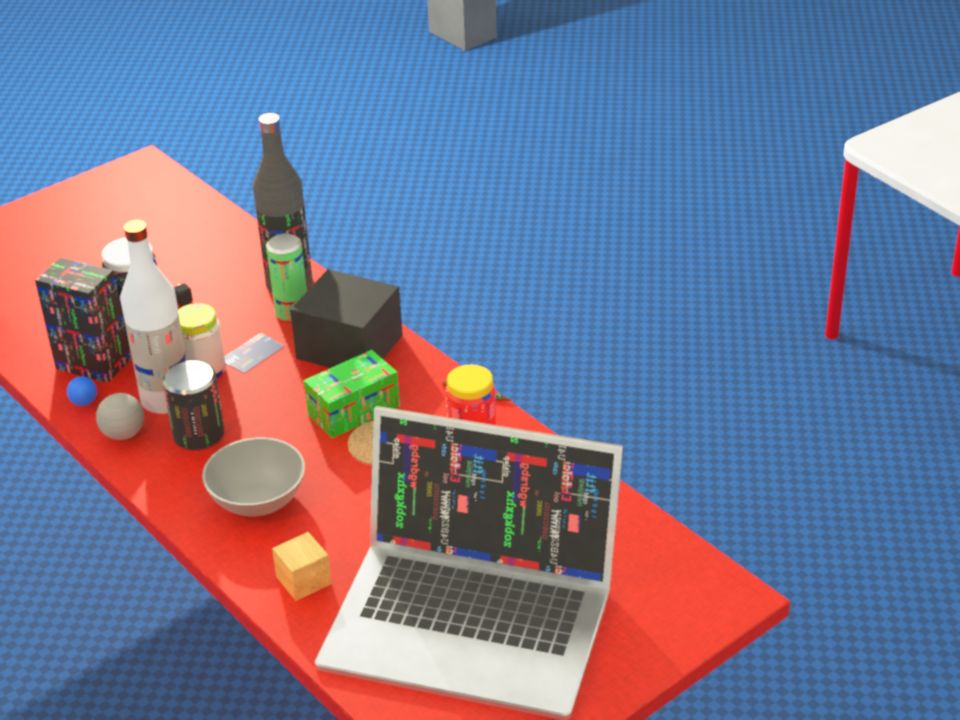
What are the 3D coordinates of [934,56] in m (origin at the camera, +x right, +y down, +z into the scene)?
(1.217, -0.813, 4.513)

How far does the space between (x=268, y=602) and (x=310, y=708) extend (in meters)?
0.692

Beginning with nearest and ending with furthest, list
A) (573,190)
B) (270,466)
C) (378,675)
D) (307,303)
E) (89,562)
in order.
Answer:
(378,675), (270,466), (307,303), (89,562), (573,190)

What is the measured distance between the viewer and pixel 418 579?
215.7cm

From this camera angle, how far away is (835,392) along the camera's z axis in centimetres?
340.0

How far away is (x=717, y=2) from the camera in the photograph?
481.0 centimetres

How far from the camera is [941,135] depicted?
10.794ft

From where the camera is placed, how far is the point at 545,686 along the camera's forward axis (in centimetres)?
201.0

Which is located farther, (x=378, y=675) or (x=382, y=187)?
(x=382, y=187)

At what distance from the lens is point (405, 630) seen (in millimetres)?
2089

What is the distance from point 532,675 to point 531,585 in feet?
0.491

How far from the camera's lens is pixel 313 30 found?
15.586 feet

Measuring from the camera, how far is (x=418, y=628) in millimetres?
2091

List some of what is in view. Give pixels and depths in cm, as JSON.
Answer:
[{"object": "can", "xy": [286, 273], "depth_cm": 257.1}, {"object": "box", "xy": [83, 319], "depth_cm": 245.8}]

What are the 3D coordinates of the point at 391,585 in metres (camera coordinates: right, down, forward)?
(-0.113, 0.288, 2.150)

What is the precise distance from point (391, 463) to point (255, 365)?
0.463 meters

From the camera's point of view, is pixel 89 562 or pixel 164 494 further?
pixel 89 562

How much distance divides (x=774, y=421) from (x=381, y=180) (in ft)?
4.118
